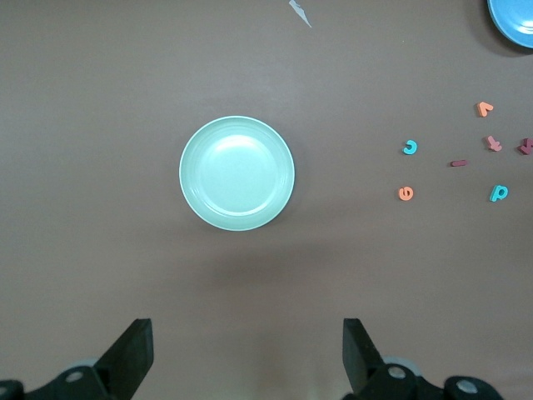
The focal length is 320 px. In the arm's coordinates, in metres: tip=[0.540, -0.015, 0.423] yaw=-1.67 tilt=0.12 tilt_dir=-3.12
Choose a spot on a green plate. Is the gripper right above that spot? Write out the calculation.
Green plate: at (236, 164)
Spot straight below the gripper: (259, 189)
Error right in the image ≈ -0.042 m
Error up in the image ≈ 0.045 m
Image right, in the arm's axes = (cos(yaw), sin(yaw)) = (cos(-1.67), sin(-1.67)) = (-0.099, -0.995)
Image up, in the arm's axes = (-sin(yaw), cos(yaw)) = (0.995, -0.099)
Move = error right · image right + error up · image up = -0.042 · (-0.099, -0.995) + 0.045 · (0.995, -0.099) = (0.049, 0.037) m
Goal = tip + move = (0.540, -0.015) + (0.049, 0.037) = (0.589, 0.022) m
Distance to move = √(0.049² + 0.037²) = 0.061 m
Lined up (within 0.02 m)? 0.061 ≥ 0.02, so no
